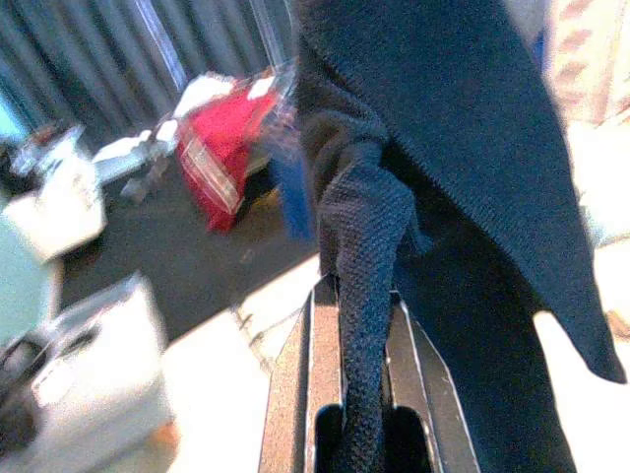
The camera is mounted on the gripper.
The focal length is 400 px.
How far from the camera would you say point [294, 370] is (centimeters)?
About 6.8 cm

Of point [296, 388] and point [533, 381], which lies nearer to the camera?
Point [296, 388]

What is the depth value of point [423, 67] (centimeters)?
About 10.2 cm

